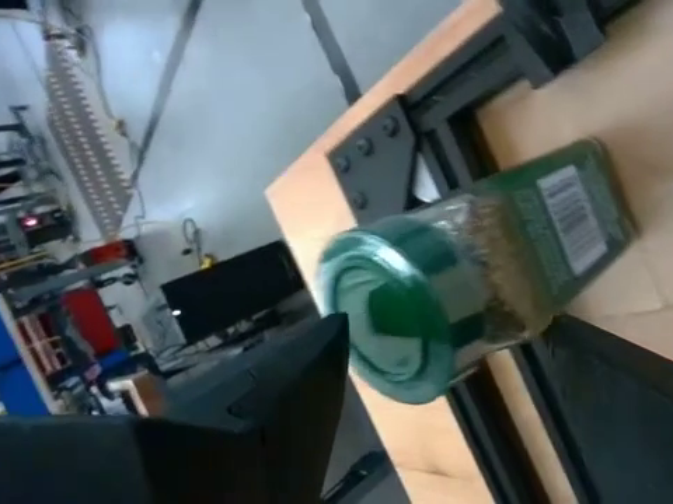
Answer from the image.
Which direction along the image's vertical axis must the gripper shift to point at the green-lidded spice jar?
[1] down
[2] up
Answer: [2]
